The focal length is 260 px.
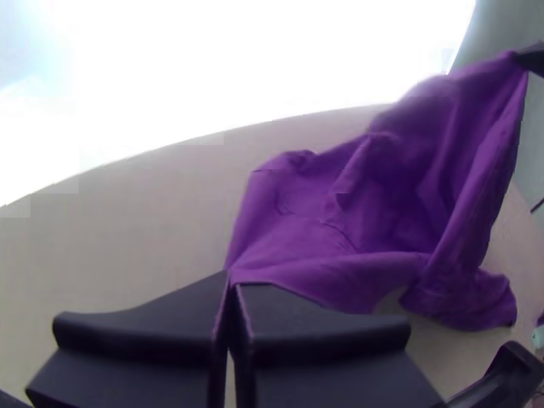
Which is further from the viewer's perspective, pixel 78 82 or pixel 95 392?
pixel 78 82

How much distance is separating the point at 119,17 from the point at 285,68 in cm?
42.7

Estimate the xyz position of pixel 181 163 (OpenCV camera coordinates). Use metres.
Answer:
(-0.135, -0.062, 0.373)

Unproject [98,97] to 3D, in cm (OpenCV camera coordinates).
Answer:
(-35.9, -23.3, 43.1)

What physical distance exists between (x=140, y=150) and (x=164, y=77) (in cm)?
21.8

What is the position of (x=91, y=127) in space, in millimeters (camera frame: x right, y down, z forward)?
(-383, -172, 446)

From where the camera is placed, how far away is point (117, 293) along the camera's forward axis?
25.3 centimetres

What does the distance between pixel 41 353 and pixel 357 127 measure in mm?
633

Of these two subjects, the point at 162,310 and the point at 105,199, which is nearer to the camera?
the point at 162,310

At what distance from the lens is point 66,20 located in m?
0.265

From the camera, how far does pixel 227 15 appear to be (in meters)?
0.450

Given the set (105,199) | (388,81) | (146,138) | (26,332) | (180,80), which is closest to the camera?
(26,332)

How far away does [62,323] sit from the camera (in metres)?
0.032

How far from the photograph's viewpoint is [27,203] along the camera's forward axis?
11.41 inches

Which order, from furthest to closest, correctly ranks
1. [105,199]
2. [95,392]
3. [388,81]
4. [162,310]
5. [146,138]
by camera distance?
[388,81]
[146,138]
[105,199]
[162,310]
[95,392]

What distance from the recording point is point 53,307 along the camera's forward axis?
0.724ft

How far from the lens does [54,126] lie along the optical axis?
1.328 feet

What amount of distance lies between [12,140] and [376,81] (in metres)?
0.977

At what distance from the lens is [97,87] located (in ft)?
1.356

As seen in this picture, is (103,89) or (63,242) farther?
(103,89)

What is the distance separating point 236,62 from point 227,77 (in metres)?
0.043

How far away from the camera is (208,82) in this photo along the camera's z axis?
1.811 feet

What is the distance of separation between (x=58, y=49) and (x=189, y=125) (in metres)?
0.318
